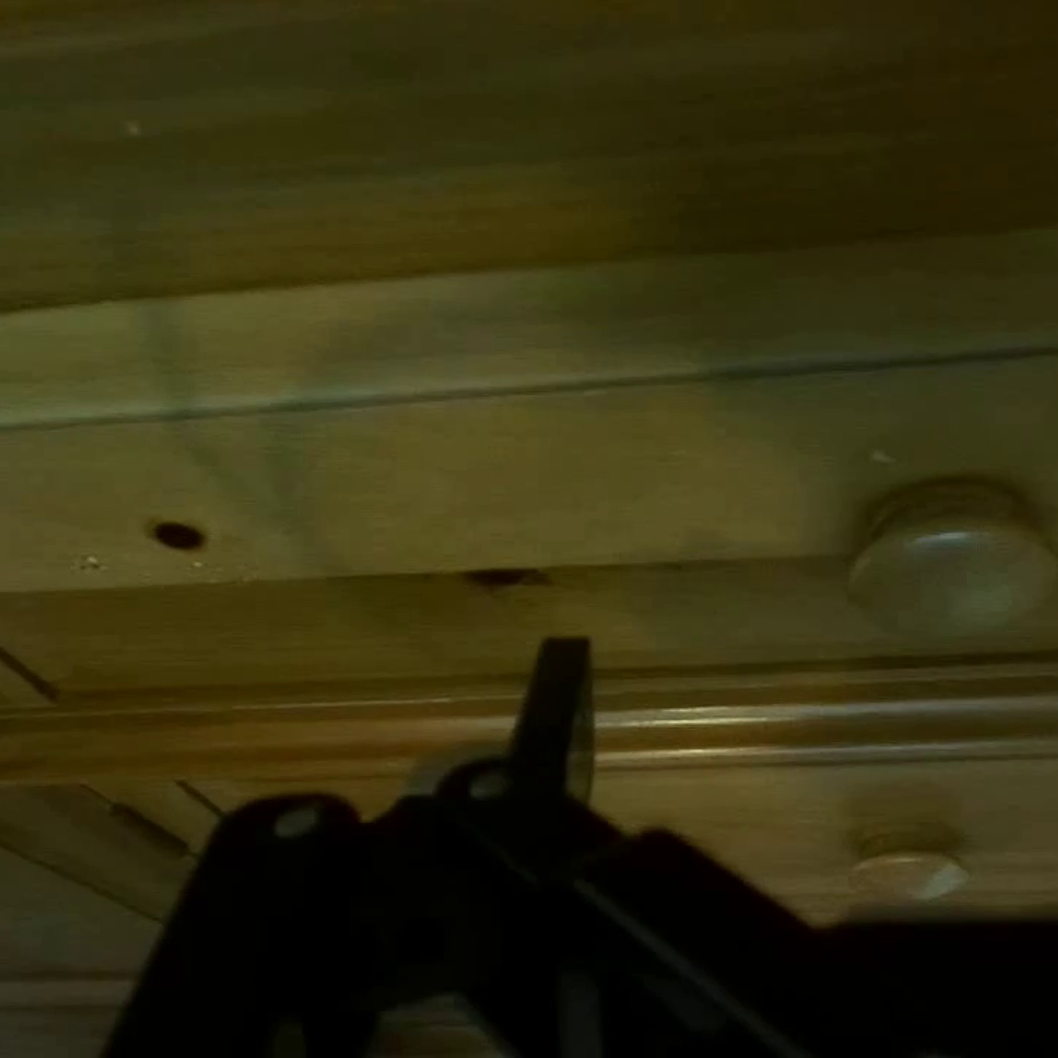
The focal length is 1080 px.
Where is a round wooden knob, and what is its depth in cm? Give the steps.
Pixel: (955, 563)
Edges: (854, 559), (1055, 559)
Apparent span = 1055 - 854 = 201 px
Actual span ≈ 4.0 cm
Distance = focal length · actual span / apparent span = 1080 · 4.0 / 201 = 21.5 cm
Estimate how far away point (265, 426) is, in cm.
21.2
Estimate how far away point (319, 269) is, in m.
0.18
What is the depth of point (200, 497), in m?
0.23
